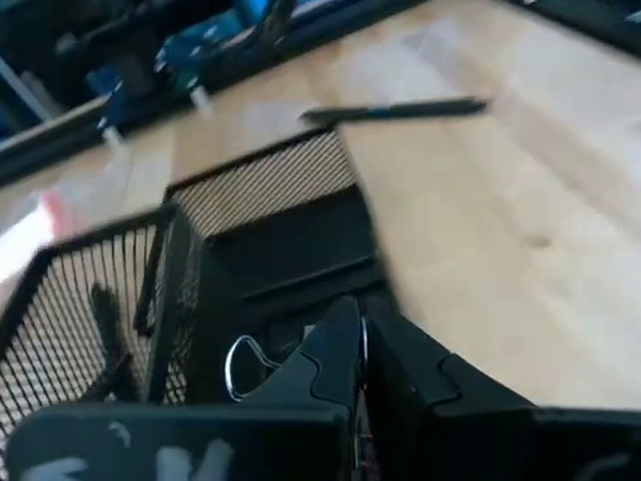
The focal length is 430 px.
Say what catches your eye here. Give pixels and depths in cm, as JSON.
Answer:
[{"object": "small black clip", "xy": [277, 378], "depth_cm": 6.5}]

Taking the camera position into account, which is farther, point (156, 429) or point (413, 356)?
point (413, 356)

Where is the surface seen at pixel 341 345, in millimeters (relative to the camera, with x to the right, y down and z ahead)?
(4, 19, 77)

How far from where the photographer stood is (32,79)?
768mm

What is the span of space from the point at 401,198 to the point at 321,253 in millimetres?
62

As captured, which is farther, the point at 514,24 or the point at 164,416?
the point at 514,24

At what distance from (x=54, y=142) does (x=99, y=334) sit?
14.96 inches

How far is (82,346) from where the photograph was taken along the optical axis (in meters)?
0.25

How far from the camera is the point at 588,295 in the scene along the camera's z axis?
0.580ft

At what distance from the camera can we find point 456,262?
211 mm

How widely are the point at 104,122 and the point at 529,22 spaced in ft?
1.44

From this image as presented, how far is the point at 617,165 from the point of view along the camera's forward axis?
222mm

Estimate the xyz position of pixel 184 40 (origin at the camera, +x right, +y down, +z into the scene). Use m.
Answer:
(-0.160, -0.235, 0.503)

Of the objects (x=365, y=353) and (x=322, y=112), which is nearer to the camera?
(x=365, y=353)

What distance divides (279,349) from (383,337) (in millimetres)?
127

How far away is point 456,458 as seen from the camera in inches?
1.85

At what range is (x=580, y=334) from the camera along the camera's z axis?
16.6cm

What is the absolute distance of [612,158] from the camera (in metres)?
0.23
